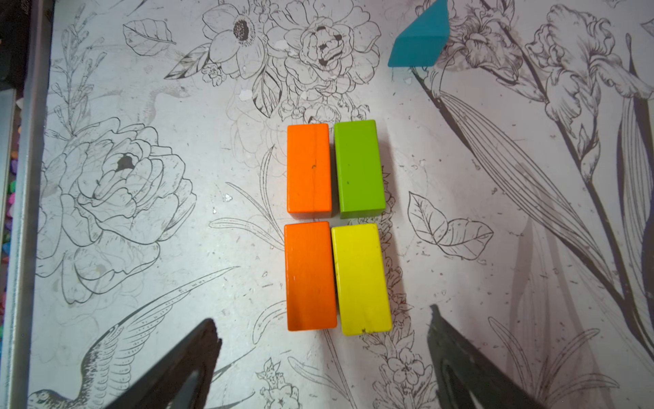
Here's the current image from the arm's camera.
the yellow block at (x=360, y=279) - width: 30 millimetres
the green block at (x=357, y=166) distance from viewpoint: 156 millimetres
